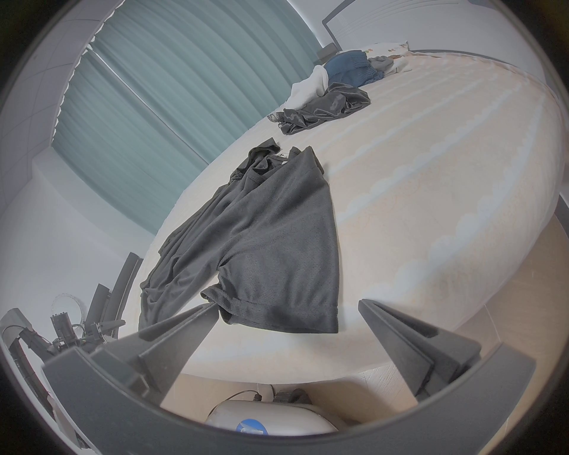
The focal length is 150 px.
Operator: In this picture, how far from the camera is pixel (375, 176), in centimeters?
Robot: 14.1cm.
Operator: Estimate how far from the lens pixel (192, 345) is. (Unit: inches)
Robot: 2.2in.
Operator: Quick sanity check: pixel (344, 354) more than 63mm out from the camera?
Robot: Yep.
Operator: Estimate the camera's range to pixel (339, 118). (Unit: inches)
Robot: 10.6in.
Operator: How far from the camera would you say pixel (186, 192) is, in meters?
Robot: 1.110m.
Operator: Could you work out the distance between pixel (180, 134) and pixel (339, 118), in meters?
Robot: 1.760m.
